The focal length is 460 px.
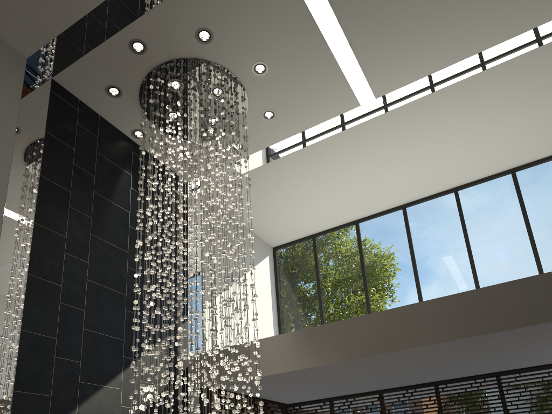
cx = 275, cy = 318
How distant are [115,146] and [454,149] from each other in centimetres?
473

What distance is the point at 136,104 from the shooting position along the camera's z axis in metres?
5.62

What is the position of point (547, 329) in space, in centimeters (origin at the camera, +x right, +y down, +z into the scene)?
(274, 11, 468)

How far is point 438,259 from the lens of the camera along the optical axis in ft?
24.8

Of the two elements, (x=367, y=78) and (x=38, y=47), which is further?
(x=367, y=78)

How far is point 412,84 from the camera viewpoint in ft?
18.4

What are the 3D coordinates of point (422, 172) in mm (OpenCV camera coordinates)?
(2296, -2289, 7266)

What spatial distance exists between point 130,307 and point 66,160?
5.74 feet

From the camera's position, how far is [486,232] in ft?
23.9

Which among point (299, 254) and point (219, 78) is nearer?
point (219, 78)

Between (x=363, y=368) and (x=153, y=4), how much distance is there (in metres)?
4.53

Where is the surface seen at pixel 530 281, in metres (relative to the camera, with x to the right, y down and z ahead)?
(2.54, -0.38, 4.64)

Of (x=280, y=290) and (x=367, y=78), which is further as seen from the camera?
(x=280, y=290)

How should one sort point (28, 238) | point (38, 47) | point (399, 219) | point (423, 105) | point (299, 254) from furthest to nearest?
point (299, 254), point (399, 219), point (423, 105), point (38, 47), point (28, 238)

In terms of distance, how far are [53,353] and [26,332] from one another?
0.33 metres

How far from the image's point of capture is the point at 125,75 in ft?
17.1

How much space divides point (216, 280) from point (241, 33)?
341cm

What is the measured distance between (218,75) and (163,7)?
935mm

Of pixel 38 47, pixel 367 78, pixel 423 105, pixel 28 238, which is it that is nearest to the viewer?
pixel 28 238

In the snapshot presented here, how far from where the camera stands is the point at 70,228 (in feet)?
16.3

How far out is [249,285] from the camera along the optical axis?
8107 mm

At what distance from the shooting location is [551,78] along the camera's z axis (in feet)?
18.6

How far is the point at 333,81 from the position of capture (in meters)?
5.49
